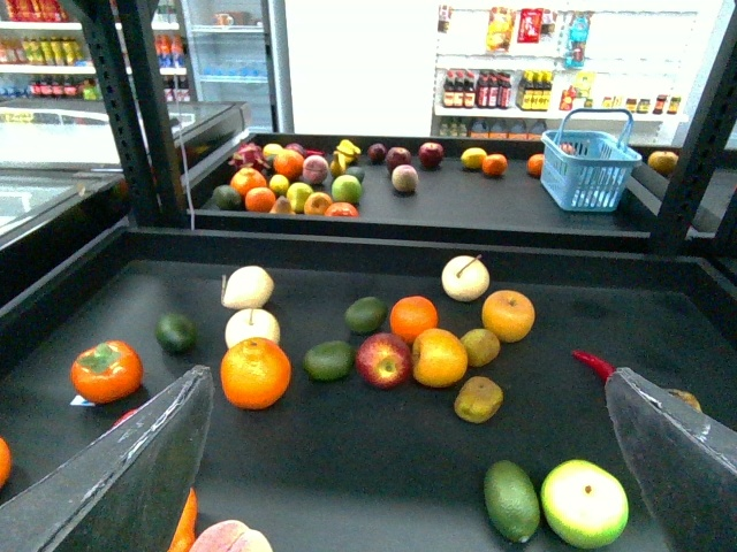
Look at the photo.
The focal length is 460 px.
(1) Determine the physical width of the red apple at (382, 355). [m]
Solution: 0.082 meters or so.
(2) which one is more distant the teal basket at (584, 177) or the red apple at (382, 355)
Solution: I'd go with the teal basket.
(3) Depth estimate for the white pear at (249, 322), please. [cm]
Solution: The depth is 72.1 centimeters.
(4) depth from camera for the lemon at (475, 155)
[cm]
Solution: I'd say 169.5 centimeters.
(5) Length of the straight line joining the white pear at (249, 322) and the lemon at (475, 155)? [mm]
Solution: 1253 millimeters or so.
